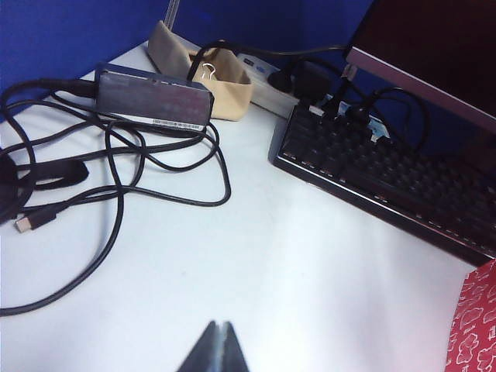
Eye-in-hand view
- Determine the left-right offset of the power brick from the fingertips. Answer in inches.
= left: 3.6
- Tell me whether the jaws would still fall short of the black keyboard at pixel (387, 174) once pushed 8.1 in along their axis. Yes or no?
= yes
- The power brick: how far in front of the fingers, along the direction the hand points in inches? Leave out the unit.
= 10.7
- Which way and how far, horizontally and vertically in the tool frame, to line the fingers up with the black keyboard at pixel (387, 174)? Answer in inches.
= right: 6.7 / down: 4.7
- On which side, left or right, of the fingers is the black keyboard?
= right
